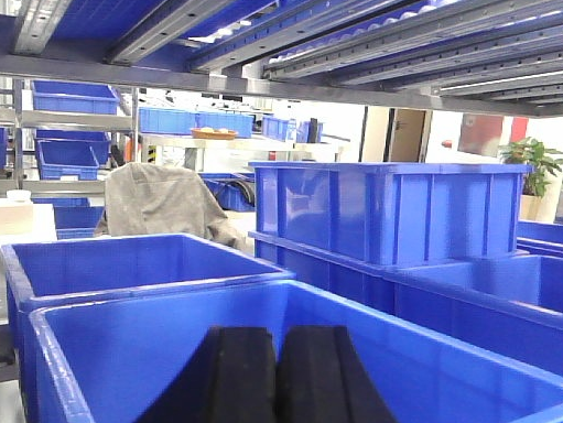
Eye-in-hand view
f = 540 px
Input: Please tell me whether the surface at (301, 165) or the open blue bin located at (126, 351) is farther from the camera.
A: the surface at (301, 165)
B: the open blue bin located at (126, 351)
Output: A: the surface at (301, 165)
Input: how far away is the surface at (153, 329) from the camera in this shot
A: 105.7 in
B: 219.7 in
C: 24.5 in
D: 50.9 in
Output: C: 24.5 in
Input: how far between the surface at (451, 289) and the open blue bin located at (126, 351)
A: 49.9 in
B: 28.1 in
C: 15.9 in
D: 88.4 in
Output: C: 15.9 in
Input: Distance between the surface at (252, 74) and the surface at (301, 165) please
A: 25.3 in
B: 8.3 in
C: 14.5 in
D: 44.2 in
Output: B: 8.3 in
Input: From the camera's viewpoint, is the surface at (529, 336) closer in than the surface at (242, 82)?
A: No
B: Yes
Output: B: Yes
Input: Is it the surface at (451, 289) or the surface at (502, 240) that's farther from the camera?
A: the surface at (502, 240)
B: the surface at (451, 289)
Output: A: the surface at (502, 240)
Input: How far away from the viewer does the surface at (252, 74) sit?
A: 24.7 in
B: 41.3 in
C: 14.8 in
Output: B: 41.3 in
